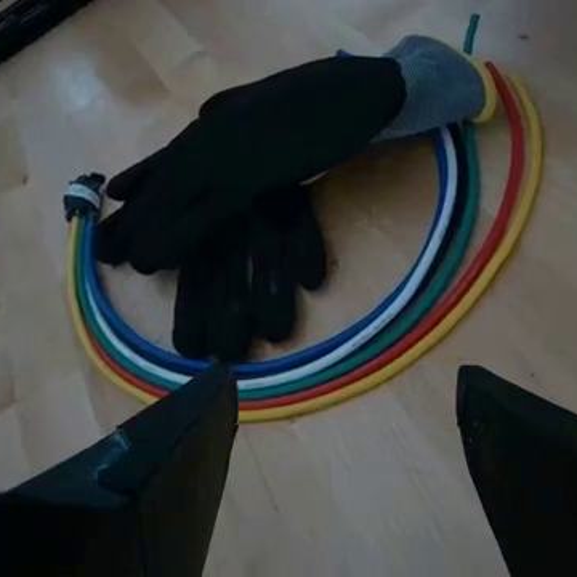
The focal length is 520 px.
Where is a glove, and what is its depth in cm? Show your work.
Location: (234, 305)
Opposite edges: (179, 350), (318, 227)
Size in pixels = sqrt((318 - 179)**2 + (350 - 227)**2) = 186 px
Physical size ~ 9.2 cm
Depth = focal length * physical size / size in pixels = 520 * 9.2 / 186 = 25.7 cm
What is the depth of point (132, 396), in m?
0.26
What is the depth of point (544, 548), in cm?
7.4
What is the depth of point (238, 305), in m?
0.25
